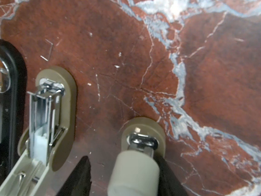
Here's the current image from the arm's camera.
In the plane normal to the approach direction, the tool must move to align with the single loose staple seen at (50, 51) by 0.05 metres left and 0.05 metres up.
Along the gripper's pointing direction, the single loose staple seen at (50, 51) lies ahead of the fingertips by 0.04 metres.
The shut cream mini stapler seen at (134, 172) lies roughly 0.03 metres from the fingertips.
